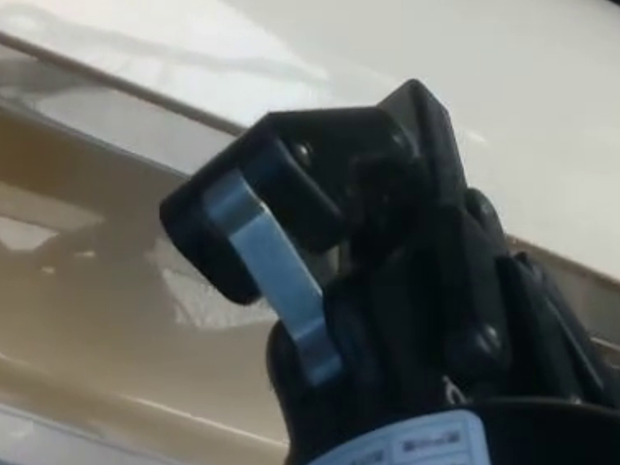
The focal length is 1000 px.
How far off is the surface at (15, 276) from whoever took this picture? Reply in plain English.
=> From the viewpoint of this photo, the surface at (15, 276) is 50.1 cm away.
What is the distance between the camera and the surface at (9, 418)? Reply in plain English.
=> The surface at (9, 418) sits 36.5 cm from the camera.
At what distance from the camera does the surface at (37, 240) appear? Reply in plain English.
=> The picture puts the surface at (37, 240) at a depth of 50.5 cm.
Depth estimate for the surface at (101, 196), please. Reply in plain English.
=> Seen from the camera, the surface at (101, 196) lies at a depth of 51.6 cm.
